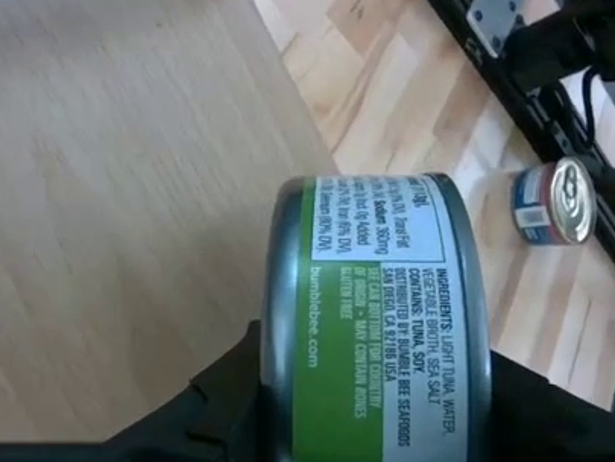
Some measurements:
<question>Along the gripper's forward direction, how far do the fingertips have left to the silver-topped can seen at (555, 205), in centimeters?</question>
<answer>around 35.4cm</answer>
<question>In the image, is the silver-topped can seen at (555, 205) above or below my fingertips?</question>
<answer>above</answer>
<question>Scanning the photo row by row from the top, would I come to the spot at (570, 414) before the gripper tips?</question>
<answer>no</answer>
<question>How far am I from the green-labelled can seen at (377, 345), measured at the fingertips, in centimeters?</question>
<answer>around 3.7cm</answer>
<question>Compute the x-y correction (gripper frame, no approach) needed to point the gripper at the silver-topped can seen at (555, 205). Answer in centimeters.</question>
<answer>right: 22.3cm; down: 5.2cm</answer>
